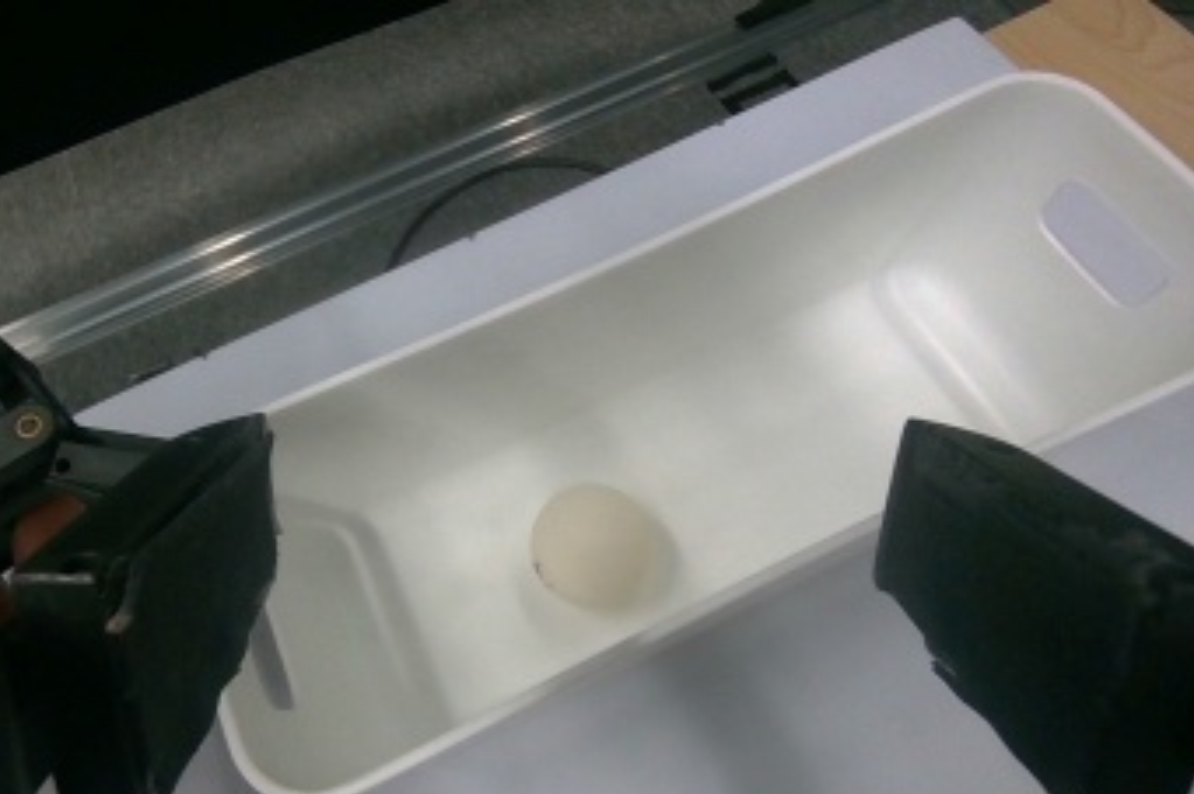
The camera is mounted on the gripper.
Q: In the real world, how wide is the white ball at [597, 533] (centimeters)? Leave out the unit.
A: 4.5
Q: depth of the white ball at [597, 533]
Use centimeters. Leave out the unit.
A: 27.8
